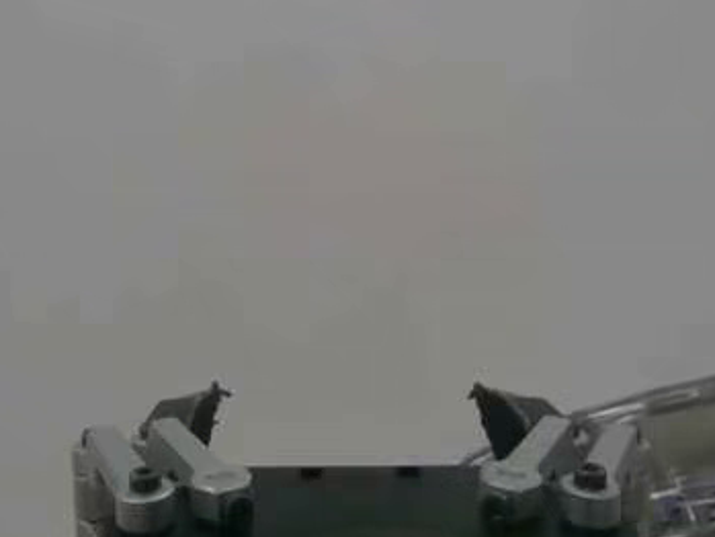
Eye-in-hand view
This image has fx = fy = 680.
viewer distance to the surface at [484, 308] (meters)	0.723
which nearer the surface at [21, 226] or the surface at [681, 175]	surface at [21, 226]
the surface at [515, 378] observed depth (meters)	0.720
